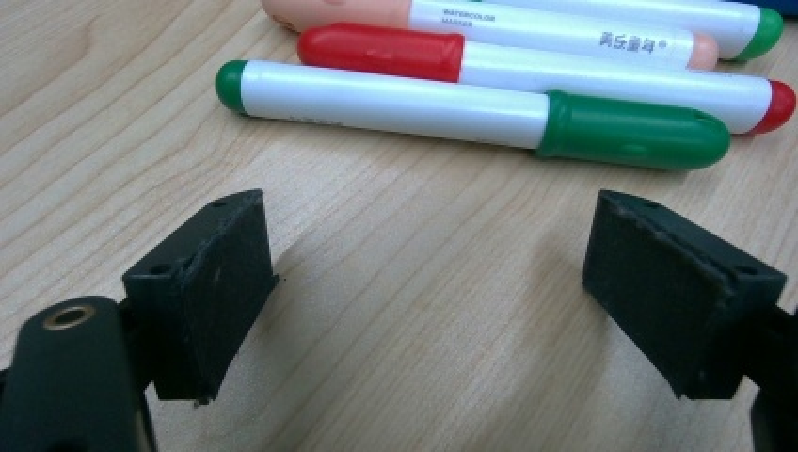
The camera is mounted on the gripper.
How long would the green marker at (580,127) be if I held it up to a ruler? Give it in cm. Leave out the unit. 13.3
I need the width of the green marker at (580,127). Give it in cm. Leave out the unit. 1.3
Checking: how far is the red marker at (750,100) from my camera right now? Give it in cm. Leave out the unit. 10.6
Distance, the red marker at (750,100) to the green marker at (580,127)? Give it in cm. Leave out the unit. 4.8
